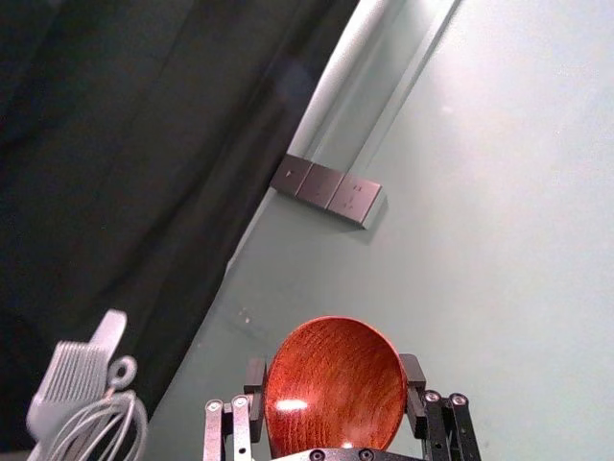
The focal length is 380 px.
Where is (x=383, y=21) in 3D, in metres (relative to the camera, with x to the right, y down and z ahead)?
(0.187, -0.510, 0.913)

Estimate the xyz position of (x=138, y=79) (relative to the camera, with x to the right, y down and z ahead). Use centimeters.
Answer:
(-31.7, -28.8, 70.9)

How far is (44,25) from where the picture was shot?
59.6 cm

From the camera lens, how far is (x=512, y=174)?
0.671 metres

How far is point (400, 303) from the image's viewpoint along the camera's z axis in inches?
27.34

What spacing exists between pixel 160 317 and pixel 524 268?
74.4 centimetres

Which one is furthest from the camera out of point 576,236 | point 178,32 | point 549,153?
point 178,32

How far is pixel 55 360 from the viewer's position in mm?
216

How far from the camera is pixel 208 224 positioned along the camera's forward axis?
0.867m

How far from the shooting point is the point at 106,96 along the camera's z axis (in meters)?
0.688

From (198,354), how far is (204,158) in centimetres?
45.0

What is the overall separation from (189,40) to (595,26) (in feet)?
2.469

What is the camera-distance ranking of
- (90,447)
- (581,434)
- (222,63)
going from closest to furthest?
(90,447)
(581,434)
(222,63)

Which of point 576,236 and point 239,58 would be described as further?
point 239,58

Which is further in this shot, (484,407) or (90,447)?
(484,407)

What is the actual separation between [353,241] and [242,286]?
0.942 feet

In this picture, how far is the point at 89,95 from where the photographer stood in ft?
2.209

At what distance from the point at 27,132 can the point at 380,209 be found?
655mm

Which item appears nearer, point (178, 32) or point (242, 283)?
point (178, 32)

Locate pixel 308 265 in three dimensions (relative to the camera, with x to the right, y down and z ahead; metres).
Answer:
(0.005, 0.073, 0.814)

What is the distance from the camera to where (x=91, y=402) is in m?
0.224

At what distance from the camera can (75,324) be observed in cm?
78.1
